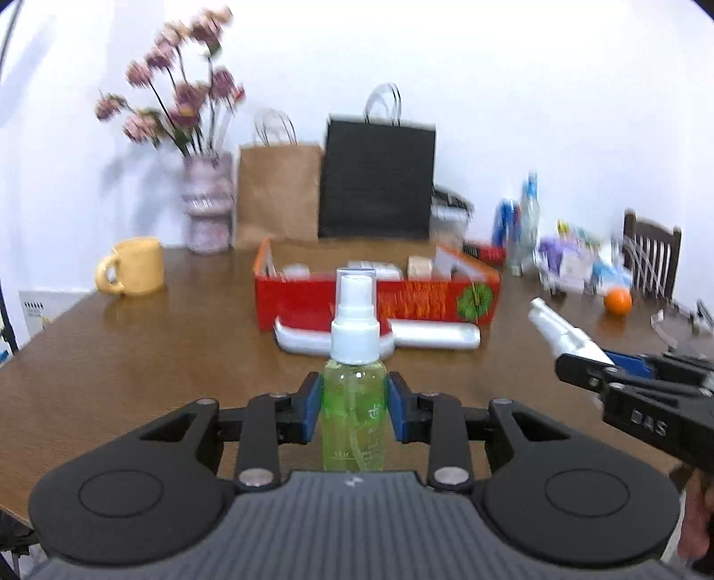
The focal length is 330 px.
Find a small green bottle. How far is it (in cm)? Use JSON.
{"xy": [353, 412], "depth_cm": 13.1}
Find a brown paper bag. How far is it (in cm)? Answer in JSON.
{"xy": [279, 178], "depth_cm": 74.7}
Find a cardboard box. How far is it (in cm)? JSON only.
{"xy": [462, 291], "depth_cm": 42.1}
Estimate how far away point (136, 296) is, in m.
0.466
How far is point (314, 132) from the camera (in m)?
0.766
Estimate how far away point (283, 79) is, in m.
0.705
